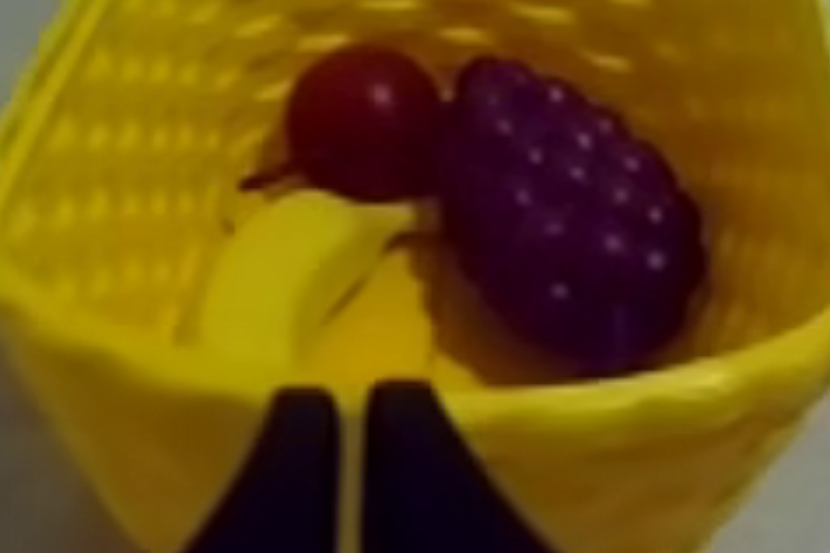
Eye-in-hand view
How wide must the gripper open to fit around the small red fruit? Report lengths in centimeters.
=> 4.3 cm
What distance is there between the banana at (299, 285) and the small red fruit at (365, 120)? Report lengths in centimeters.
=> 5.6 cm
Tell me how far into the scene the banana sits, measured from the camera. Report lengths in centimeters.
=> 36.5 cm
